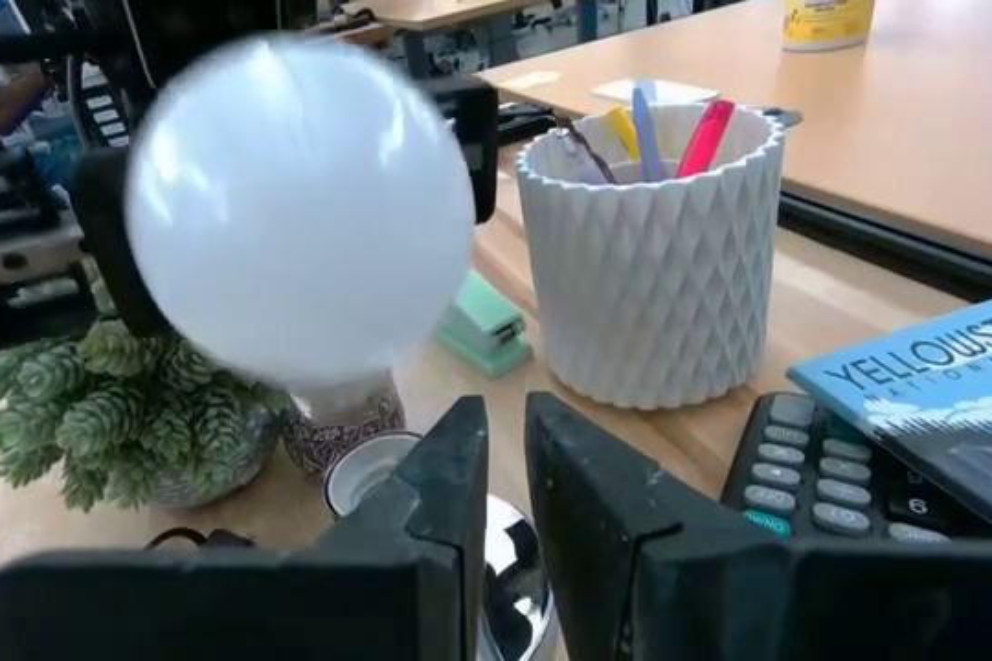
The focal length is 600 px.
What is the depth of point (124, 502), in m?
0.247
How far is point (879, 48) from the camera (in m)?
0.795
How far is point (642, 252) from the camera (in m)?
0.245
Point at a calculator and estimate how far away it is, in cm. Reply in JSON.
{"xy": [816, 483], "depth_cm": 21.6}
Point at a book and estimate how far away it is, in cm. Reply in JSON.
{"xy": [932, 386], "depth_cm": 23.6}
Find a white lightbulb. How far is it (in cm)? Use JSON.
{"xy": [302, 212], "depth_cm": 9.4}
